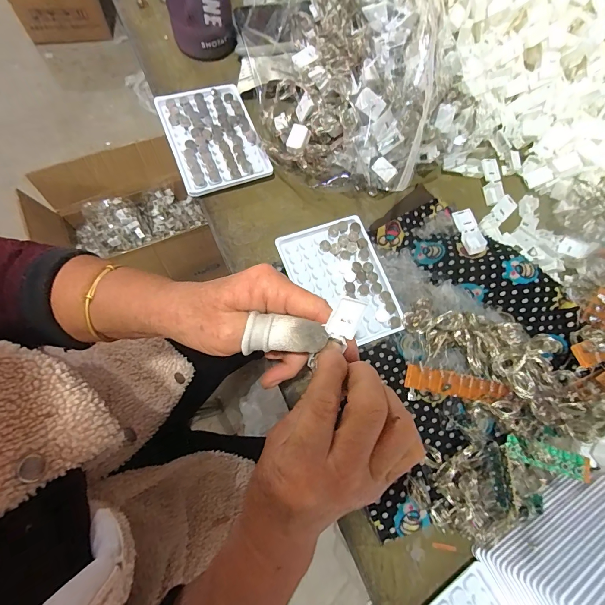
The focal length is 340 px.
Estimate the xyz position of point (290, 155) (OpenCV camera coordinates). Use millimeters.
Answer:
(-13, -156, 362)

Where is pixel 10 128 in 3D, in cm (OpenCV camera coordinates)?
(-96.3, -57.4, 112.8)

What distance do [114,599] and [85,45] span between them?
170.6cm

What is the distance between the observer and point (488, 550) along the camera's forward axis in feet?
0.920

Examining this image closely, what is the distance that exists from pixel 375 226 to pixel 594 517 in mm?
305

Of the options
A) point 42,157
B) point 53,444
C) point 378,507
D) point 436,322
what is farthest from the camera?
point 42,157

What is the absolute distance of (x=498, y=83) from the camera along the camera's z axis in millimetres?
415

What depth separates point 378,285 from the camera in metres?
0.344

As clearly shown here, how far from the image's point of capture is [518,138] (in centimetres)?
43.1

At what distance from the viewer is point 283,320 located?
8.77 inches

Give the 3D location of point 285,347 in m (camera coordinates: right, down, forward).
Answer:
(-0.011, 0.029, 0.221)

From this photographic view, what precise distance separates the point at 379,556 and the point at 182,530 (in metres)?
0.208

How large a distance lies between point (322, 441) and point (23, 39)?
68.10 inches

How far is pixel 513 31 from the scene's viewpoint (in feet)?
1.424

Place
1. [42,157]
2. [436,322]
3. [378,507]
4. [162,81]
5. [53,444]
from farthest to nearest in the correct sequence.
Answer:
[42,157]
[162,81]
[436,322]
[378,507]
[53,444]

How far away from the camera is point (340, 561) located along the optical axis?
86.6 centimetres

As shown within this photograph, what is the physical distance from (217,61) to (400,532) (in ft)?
1.773

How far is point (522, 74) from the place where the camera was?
438 millimetres

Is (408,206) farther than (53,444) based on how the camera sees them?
Yes

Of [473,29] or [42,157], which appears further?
[42,157]

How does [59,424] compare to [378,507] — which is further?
[378,507]

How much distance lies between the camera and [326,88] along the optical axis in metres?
0.351

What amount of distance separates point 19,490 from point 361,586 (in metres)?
0.938
